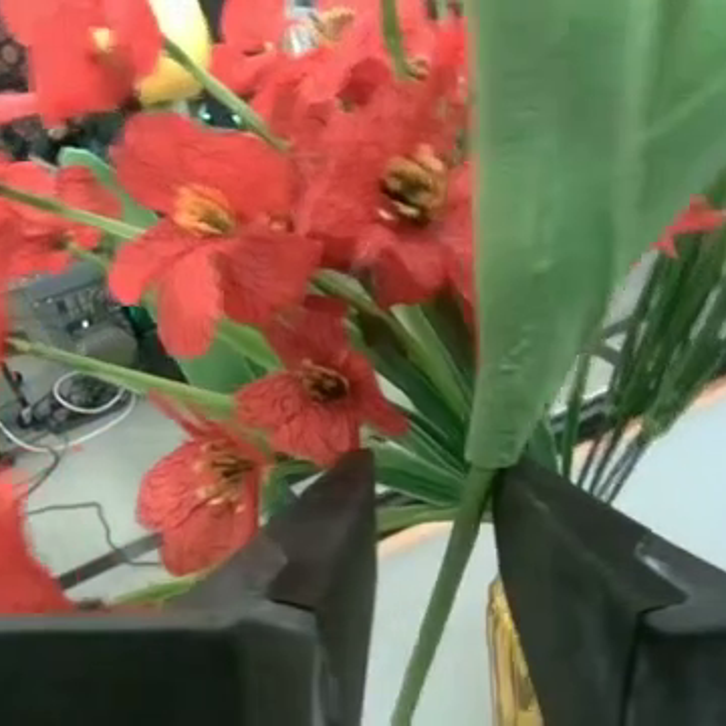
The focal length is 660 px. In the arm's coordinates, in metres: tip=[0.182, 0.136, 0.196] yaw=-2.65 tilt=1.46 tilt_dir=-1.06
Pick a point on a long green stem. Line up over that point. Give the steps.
Long green stem: pixel (480, 474)
Going straight down, the gripper lands at: (434, 483)
Error right in the image ≈ 0.008 m
Error up in the image ≈ -0.009 m
Image right, in the arm's axes = (cos(yaw), sin(yaw)) = (cos(-2.65), sin(-2.65)) = (-0.882, -0.472)
Image up, in the arm's axes = (-sin(yaw), cos(yaw)) = (0.472, -0.882)
Move = error right × image right + error up × image up = 0.008 × (-0.882, -0.472) + (-0.009) × (0.472, -0.882) = (-0.011, 0.004) m
Goal = tip + move = (0.182, 0.136) + (-0.011, 0.004) = (0.171, 0.140) m
Distance to move = √((-0.011)² + 0.004²) = 0.012 m
Lined up before moving (within 0.02 m)? 0.012 < 0.02, so yes
